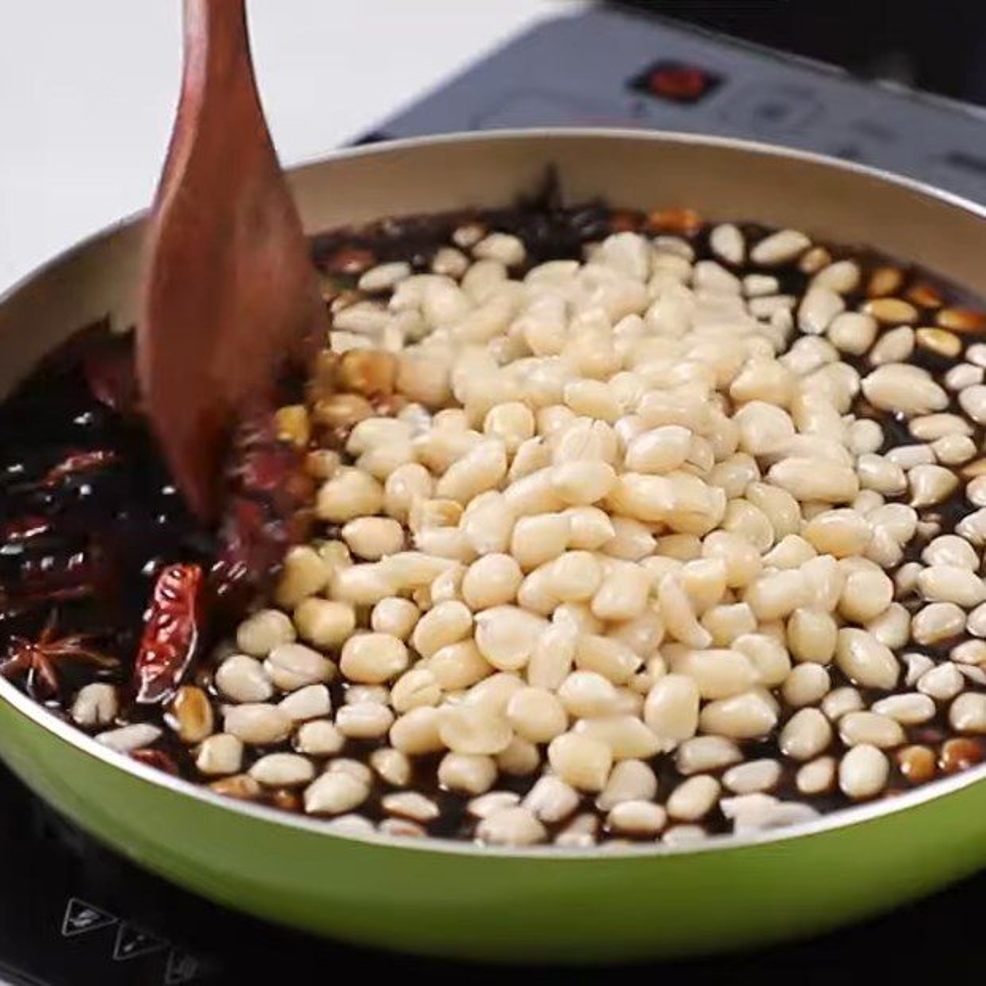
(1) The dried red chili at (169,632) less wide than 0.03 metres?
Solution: Yes
